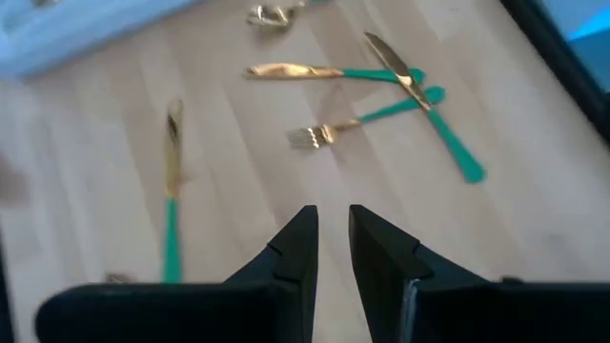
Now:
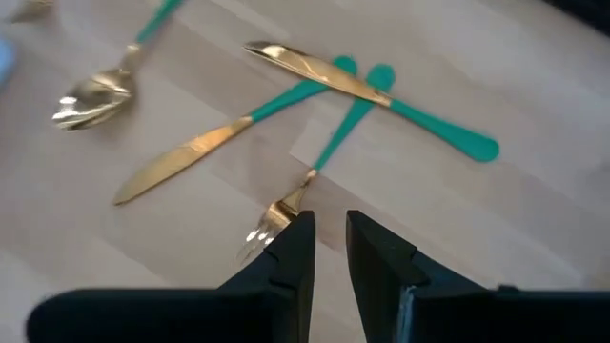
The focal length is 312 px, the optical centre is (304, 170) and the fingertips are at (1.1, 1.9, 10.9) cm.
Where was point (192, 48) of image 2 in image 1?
[334, 20]
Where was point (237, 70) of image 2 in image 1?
[350, 44]
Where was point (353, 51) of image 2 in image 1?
[427, 70]
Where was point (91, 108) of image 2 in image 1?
[266, 19]
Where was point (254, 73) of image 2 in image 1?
[359, 50]
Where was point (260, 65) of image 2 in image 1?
[366, 48]
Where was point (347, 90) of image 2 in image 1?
[408, 88]
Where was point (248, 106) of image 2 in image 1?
[344, 64]
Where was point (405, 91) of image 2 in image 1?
[444, 109]
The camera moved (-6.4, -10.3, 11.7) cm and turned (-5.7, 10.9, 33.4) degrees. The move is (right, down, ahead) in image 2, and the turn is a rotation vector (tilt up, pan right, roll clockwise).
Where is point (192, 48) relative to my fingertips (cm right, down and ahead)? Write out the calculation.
Same point in image 1: (334, 20)
Lens distortion: small
Corrected for the turn = (334, 20) rotated by (5.7, -10.9, -33.4) degrees = (173, 3)
Disparity in y = 3 - 48 = -45 px
Pixels from centre = 3 - 170 = -167 px
Depth = (focal length * move down - pixels from centre * move ahead) / disparity = (312 * (-10.3) - (-167) * 11.7) / (-45) = (-3213.6 - (-1953.9)) / (-45) = -1259.7 / (-45) = 28.0 cm
Right of the camera ~ -10.2 cm
Down from the camera ~ -11.1 cm
Offset = (right, down, depth) - fingertips = (-10.2, -11.1, 28.0) - (1.1, 1.9, 10.9) = (-11.3, -13.0, 17.1) cm
Would the fingertips close on that exact spot? no
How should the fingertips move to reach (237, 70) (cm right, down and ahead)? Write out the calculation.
Same point in image 1: (350, 44)
Lens distortion: small
Corrected for the turn = (350, 44) rotated by (5.7, -10.9, -33.4) degrees = (204, 18)
Disparity in y = 18 - 70 = -52 px
Pixels from centre = 18 - 170 = -152 px
Depth = (focal length * move down - pixels from centre * move ahead) / disparity = (312 * (-10.3) - (-152) * 11.7) / (-52) = (-3213.6 - (-1778.4)) / (-52) = -1435.2 / (-52) = 27.6 cm
Right of the camera = (x - centre x) * depth / focal length = (237 - 304) * 27.6 / 312 = -5.9 cm
Down from the camera = (y - centre y) * depth / focal length = (70 - 170) * 27.6 / 312 = -8.8 cm
Offset = (right, down, depth) - fingertips = (-5.9, -8.8, 27.6) - (1.1, 1.9, 10.9) = (-7.0, -10.7, 16.7) cm
Would the fingertips close on that exact spot? no
